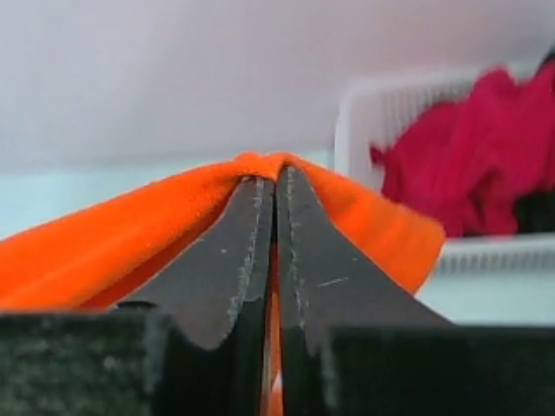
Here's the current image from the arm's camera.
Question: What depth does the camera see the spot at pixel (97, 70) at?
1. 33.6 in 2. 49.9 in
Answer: 1. 33.6 in

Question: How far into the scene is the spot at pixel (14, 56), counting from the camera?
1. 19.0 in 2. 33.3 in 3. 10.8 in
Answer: 2. 33.3 in

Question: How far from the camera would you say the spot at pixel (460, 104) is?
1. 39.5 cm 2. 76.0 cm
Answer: 2. 76.0 cm

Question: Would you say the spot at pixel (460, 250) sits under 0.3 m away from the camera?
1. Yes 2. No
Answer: 2. No

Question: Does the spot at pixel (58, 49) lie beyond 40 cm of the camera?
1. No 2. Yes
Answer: 2. Yes

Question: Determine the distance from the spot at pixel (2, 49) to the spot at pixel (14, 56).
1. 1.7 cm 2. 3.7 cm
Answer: 1. 1.7 cm

